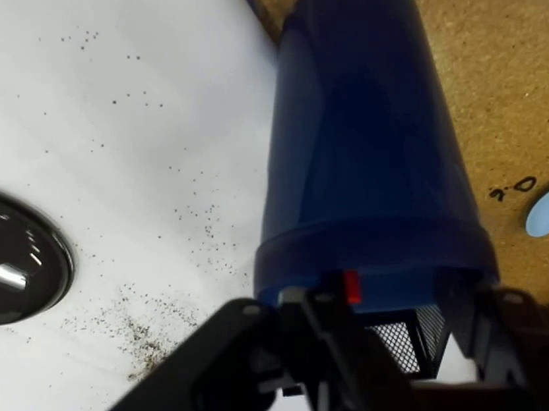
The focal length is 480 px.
distant one of the spot at (59, 251), the spot at (210, 335): The spot at (59, 251).
distant one of the spot at (238, 305), the spot at (59, 280): The spot at (59, 280).
distant one of the spot at (235, 83), the spot at (171, 284): The spot at (171, 284).
camera range to the spot at (105, 12): 21 cm.
Distance (the spot at (171, 284), the spot at (210, 335)): 24 cm.
